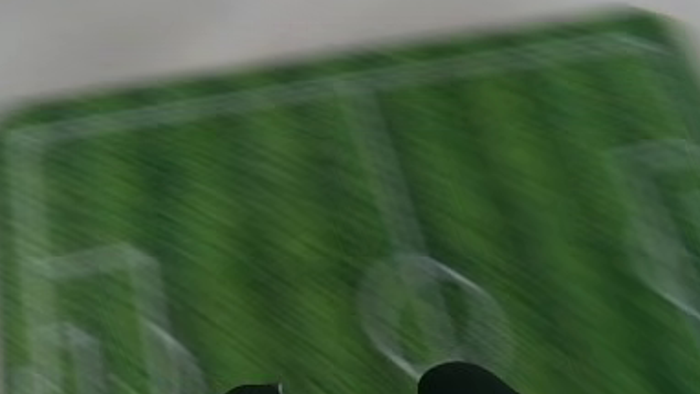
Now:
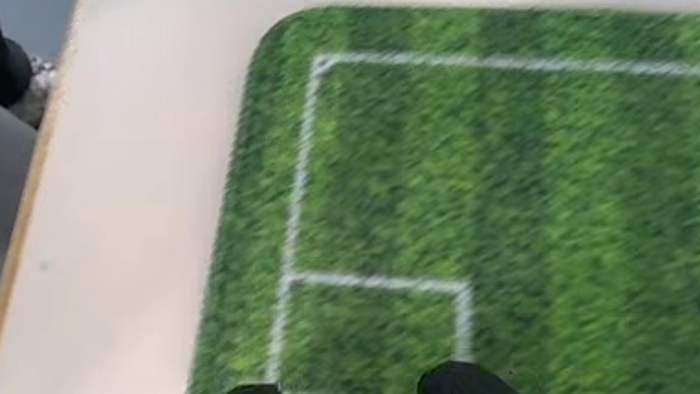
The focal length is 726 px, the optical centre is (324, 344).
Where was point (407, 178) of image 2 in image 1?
[95, 200]
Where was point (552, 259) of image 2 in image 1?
[189, 226]
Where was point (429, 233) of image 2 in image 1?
[115, 229]
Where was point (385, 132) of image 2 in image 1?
[76, 176]
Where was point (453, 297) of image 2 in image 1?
[136, 261]
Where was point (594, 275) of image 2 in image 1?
[214, 230]
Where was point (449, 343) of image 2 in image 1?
[139, 286]
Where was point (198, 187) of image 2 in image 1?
out of view
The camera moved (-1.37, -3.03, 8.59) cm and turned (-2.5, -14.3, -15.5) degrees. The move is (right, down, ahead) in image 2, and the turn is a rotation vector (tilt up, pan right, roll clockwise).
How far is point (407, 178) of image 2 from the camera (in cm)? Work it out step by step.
In image 1: (95, 200)
Lens distortion: small
Without the rotation = (95, 200) rotated by (2.5, 14.3, 15.5) degrees = (329, 143)
Disparity in x = 329 - 407 = -78 px
Pixels from centre = 329 - 324 = 5 px
Depth = (focal length * move right - pixels from centre * move ahead) / disparity = (726 * (-1.37) - 5 * 8.59) / (-78) = (-994.62 - 42.95) / (-78) = -1037.57 / (-78) = 13.3 cm
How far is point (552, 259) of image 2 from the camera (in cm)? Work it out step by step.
In image 1: (189, 226)
Lens distortion: small
Without the rotation = (189, 226) rotated by (2.5, 14.3, 15.5) degrees = (410, 187)
Disparity in x = 410 - 552 = -142 px
Pixels from centre = 410 - 324 = 86 px
Depth = (focal length * move right - pixels from centre * move ahead) / disparity = (726 * (-1.37) - 86 * 8.59) / (-142) = (-994.62 - 738.74) / (-142) = -1733.36 / (-142) = 12.2 cm
